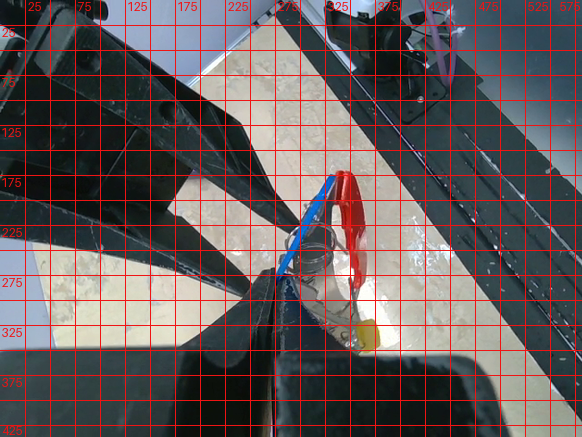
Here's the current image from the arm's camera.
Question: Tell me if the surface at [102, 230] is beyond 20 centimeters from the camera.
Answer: No

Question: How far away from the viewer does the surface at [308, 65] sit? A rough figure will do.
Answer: 59 centimeters

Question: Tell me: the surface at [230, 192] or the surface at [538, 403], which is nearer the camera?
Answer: The surface at [230, 192]

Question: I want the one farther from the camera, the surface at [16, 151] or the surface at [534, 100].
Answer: The surface at [534, 100]

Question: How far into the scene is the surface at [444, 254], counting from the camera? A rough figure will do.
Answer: 46 centimeters

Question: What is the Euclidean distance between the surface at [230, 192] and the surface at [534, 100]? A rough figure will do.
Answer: 46 centimeters

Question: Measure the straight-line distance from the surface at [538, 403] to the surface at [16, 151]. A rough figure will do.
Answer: 51 centimeters

